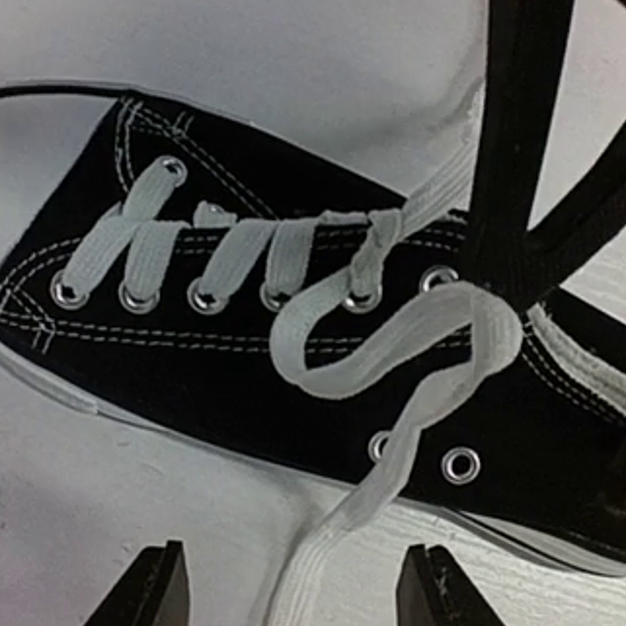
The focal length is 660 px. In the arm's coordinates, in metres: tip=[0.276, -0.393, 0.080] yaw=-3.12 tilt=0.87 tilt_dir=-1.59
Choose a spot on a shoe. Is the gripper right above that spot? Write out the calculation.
Shoe: at (119, 238)
Where the gripper would land: (289, 548)
Gap right in the image ≈ -0.040 m
Gap up in the image ≈ 0.068 m
Image right, in the arm's axes = (cos(yaw), sin(yaw)) = (cos(-3.12), sin(-3.12)) = (-1.000, -0.022)
Image up, in the arm's axes = (-sin(yaw), cos(yaw)) = (0.022, -1.000)
Move = gap right × image right + gap up × image up = -0.040 × (-1.000, -0.022) + 0.068 × (0.022, -1.000) = (0.041, -0.067) m
New position = tip + move = (0.276, -0.393) + (0.041, -0.067) = (0.317, -0.460) m
Length of the move = √(0.041² + (-0.067)²) = 0.079 m
Lined up (within 0.02 m)? 0.079 ≥ 0.02, so no
